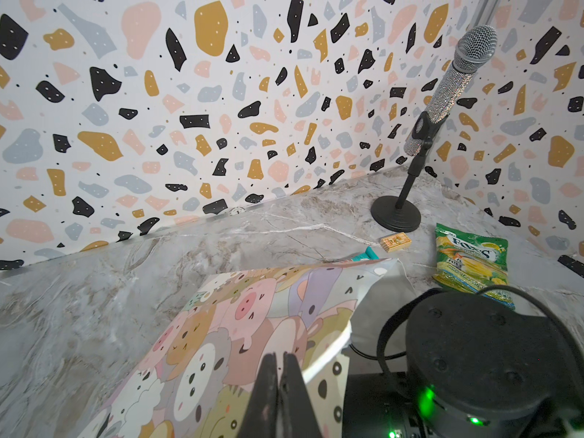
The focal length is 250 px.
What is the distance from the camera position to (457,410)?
10.8 cm

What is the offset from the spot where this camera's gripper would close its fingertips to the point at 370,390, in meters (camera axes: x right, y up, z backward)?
(0.062, -0.062, -0.085)

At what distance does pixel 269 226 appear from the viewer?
0.556 m

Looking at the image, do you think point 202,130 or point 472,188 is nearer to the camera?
point 202,130

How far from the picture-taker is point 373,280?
0.422 ft

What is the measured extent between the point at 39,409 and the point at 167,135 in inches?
16.41

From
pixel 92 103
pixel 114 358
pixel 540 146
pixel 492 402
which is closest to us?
pixel 492 402

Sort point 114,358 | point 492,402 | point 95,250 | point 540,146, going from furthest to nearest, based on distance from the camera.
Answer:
point 540,146
point 95,250
point 114,358
point 492,402

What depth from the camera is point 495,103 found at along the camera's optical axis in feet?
2.094

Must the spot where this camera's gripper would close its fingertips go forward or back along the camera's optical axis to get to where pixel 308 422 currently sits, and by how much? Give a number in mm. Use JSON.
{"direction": "back", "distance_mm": 29}

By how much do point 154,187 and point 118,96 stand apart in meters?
0.161

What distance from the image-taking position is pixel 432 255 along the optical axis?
529mm

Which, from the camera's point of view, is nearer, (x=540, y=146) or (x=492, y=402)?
(x=492, y=402)

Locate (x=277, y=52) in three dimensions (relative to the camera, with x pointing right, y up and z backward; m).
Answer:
(-0.028, 0.283, -0.462)

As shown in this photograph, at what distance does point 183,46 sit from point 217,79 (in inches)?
2.55

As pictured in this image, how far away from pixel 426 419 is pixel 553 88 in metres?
0.726

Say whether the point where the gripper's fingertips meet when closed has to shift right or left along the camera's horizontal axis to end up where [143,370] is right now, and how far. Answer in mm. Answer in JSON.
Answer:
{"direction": "left", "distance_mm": 134}

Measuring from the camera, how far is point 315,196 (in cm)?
64.6

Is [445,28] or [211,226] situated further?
[445,28]

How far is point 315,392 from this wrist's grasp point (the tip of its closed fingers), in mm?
16

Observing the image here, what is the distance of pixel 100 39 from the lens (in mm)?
342

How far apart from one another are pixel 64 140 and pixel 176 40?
0.757ft

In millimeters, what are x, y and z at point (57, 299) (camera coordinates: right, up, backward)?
(-402, -129, -399)

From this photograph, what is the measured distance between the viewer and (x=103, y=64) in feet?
1.171

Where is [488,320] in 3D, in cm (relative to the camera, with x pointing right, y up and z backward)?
(10.1, -4.9, -12.7)

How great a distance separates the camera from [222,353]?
160mm

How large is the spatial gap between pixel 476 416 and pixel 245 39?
51.0 cm
